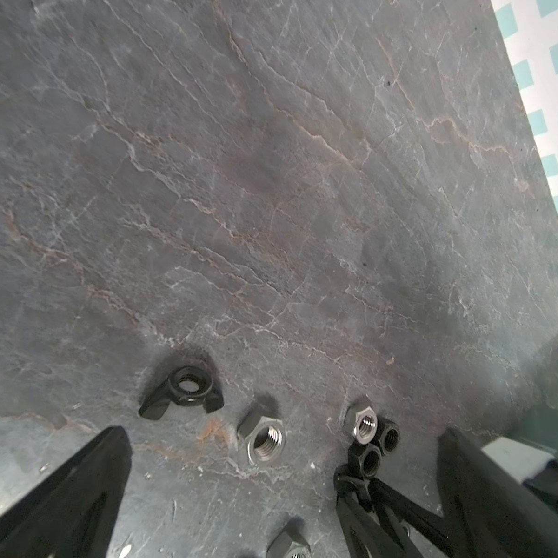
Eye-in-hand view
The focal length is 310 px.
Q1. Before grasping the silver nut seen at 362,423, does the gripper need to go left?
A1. Nope.

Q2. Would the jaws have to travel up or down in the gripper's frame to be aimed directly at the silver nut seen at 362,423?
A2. Down.

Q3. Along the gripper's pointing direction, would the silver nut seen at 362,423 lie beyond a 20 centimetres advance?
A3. Nope.

